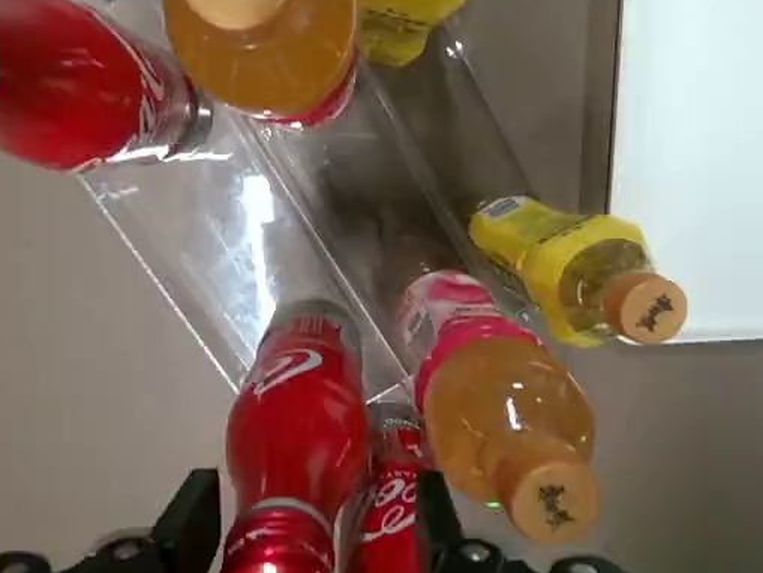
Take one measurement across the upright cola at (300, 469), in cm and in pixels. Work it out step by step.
Actual span: about 4.4 cm
Edges: (229, 465), (365, 473)
Apparent span = sqrt((365 - 229)^2 + (473 - 465)^2) = 136 px
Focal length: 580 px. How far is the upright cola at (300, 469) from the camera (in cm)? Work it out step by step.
Distance = focal length * actual span / apparent span = 580 * 4.4 / 136 = 18.8 cm
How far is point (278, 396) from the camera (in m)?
0.197
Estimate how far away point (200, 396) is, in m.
0.486
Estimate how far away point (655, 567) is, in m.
0.539
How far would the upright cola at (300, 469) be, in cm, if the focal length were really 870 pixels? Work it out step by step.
Distance = focal length * actual span / apparent span = 870 * 4.4 / 136 = 28.1 cm
